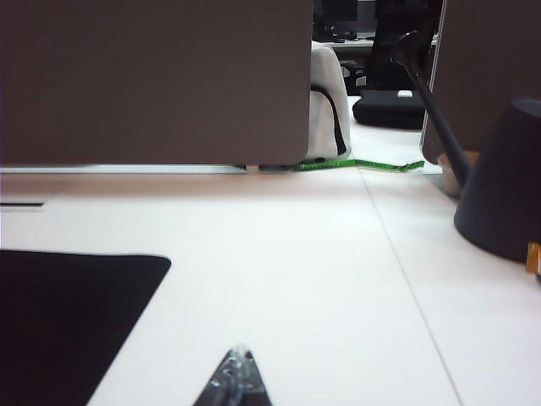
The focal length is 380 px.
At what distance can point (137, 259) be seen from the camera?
18.39 inches

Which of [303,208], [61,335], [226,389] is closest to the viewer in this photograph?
[226,389]

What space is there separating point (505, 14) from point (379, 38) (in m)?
3.196

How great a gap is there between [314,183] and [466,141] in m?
0.270

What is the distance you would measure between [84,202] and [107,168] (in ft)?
0.485

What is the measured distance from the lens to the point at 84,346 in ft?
1.132

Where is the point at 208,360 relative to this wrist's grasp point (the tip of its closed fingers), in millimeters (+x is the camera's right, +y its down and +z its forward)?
(-49, 100, 238)

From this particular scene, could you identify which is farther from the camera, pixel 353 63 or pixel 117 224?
pixel 353 63

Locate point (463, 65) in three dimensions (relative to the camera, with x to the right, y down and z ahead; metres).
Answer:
(0.298, -0.216, 0.612)

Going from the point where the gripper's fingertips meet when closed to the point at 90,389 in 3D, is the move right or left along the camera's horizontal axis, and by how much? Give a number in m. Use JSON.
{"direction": "left", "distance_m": 0.137}

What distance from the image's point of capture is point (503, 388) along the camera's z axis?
12.09 inches

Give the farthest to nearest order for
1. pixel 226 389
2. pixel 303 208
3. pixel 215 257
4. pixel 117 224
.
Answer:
pixel 303 208, pixel 117 224, pixel 215 257, pixel 226 389

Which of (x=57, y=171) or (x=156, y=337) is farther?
(x=57, y=171)

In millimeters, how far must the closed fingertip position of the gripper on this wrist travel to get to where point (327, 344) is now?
275

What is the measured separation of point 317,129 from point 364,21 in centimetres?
373.8

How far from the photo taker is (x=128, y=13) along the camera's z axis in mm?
592

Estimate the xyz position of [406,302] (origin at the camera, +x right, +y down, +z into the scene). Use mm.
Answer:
(136, 104, 400)

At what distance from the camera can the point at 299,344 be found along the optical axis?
0.349m

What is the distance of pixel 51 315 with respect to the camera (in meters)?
0.380

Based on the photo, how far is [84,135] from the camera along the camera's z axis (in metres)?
0.687

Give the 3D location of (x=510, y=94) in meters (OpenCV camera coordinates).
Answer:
(0.382, -0.174, 0.626)

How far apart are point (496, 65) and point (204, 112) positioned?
0.478 metres

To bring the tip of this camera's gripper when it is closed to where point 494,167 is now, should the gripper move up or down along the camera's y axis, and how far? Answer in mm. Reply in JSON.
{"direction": "up", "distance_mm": 78}

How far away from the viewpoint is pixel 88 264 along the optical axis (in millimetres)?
458

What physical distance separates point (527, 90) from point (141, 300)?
2.138 feet

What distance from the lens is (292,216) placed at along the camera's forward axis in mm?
568

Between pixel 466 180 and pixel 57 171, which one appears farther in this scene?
pixel 57 171
